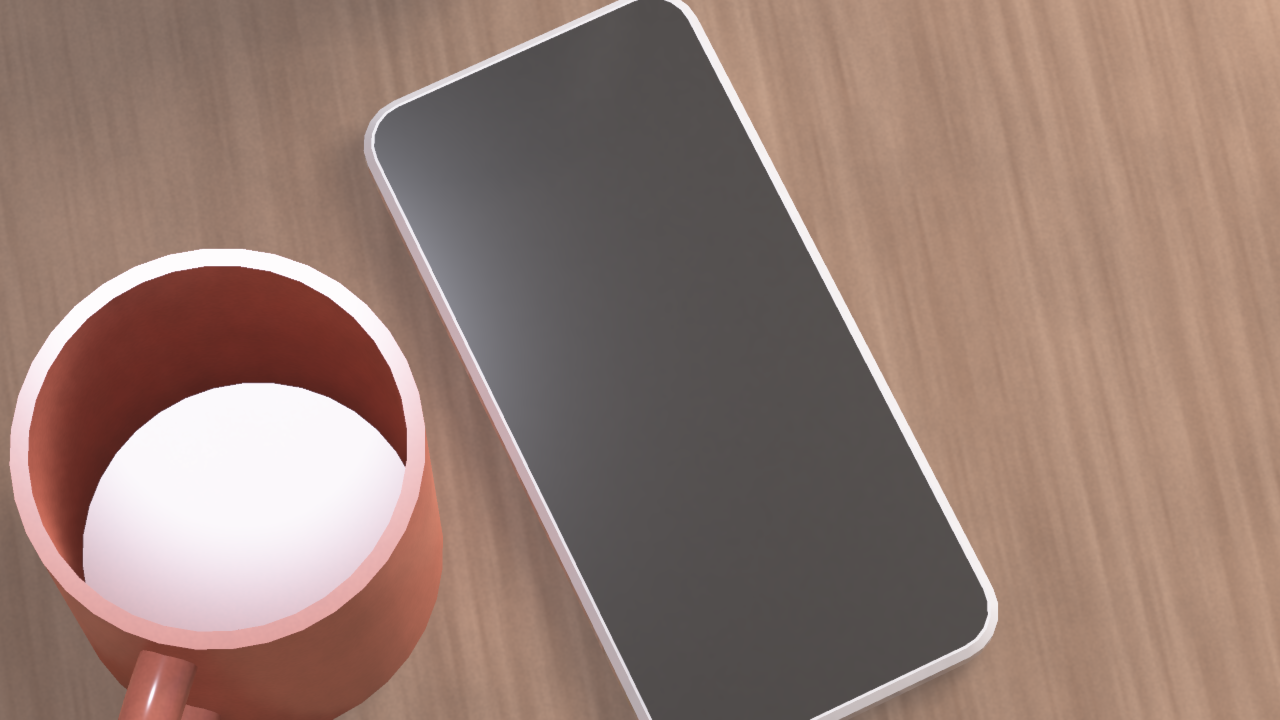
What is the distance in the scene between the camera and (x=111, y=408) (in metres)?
0.707

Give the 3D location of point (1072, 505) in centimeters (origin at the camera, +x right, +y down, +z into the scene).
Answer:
(8.0, 2.7, 73.2)

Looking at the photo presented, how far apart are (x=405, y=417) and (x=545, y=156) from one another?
9.9 cm

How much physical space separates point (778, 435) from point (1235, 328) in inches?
3.53

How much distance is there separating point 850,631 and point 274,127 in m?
0.146

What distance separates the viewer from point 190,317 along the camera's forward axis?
2.262 feet

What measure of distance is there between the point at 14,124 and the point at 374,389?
10.2 centimetres

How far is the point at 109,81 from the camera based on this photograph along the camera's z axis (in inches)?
29.68

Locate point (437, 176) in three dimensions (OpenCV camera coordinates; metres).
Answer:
(-0.038, -0.034, 0.740)

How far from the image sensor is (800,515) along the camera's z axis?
28.46 inches

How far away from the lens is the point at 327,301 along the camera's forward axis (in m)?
0.666

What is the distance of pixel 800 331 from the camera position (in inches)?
28.84

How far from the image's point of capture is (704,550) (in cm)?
72.1

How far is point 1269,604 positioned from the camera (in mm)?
727

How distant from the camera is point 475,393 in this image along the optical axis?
73.7 centimetres

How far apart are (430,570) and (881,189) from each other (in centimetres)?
11.8

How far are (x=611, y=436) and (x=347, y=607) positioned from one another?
0.297 feet

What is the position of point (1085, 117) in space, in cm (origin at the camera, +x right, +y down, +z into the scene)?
(8.5, -4.6, 75.4)
